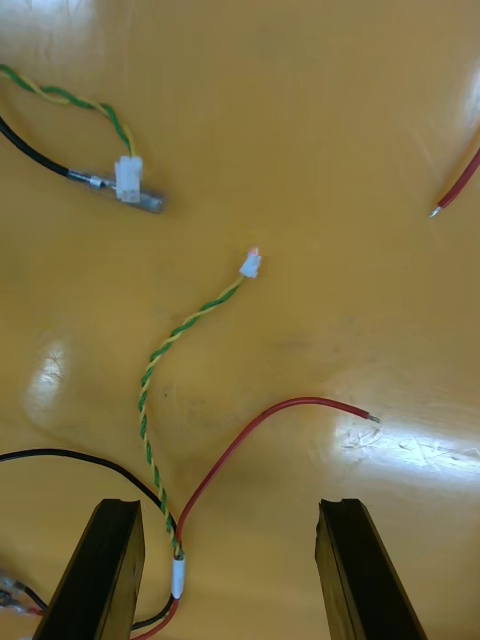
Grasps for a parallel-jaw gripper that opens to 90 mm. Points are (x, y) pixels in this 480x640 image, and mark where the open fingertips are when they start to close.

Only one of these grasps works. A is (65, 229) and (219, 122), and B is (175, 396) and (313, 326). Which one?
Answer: A

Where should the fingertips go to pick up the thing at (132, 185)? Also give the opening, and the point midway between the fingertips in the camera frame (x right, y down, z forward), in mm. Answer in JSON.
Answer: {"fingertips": [[87, 211], [198, 159]], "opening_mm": 28, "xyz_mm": [-20, -30, 88]}

